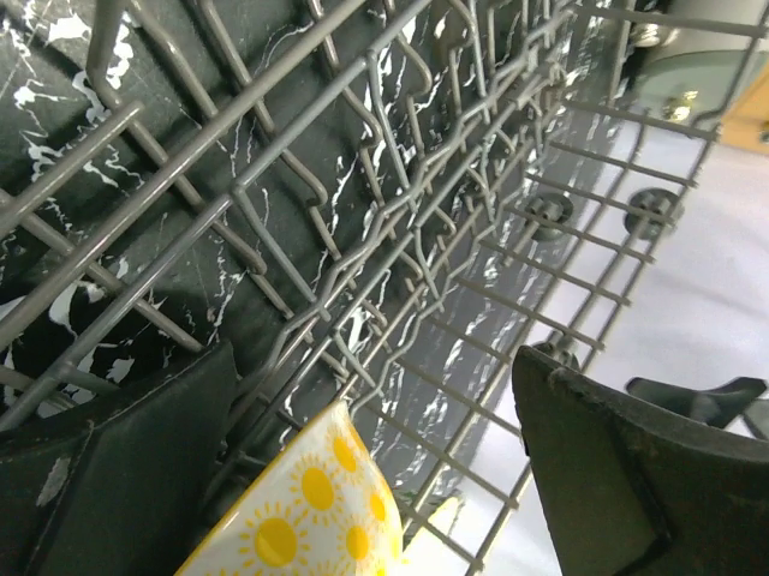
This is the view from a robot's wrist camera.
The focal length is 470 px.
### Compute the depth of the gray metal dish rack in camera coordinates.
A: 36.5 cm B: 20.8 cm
A

